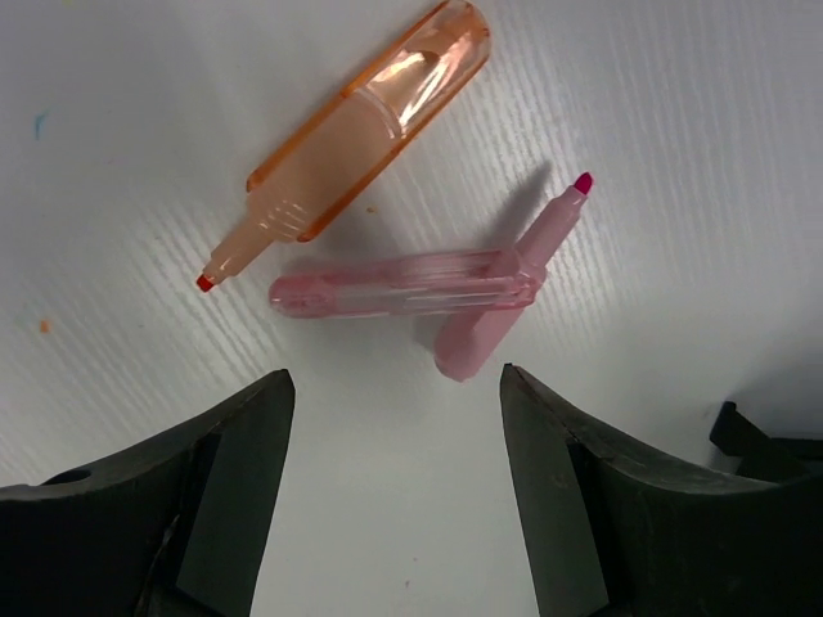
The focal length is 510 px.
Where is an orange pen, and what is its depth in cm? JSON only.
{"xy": [304, 185], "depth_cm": 14.9}
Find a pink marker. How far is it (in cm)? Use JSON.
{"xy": [470, 337], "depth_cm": 16.9}
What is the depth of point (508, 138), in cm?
16.1
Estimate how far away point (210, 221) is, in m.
0.161
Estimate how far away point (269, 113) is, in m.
0.151
